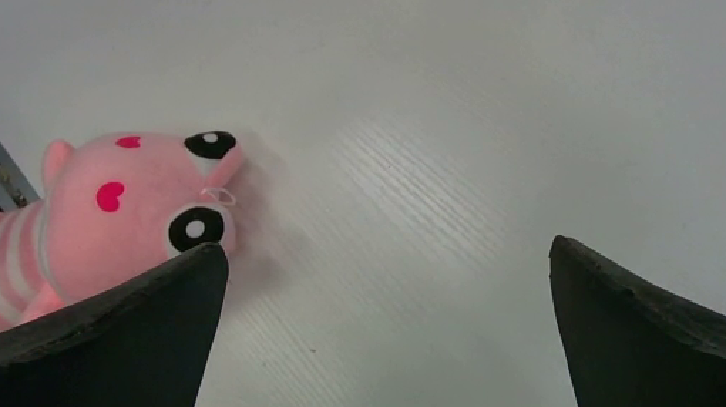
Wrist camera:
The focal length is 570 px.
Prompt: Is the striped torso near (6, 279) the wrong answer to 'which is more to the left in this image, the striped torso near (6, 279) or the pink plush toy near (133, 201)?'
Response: no

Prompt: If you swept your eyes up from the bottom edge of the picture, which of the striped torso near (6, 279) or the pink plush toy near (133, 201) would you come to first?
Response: the striped torso

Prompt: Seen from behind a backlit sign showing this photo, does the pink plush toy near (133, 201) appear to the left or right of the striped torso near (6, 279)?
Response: left

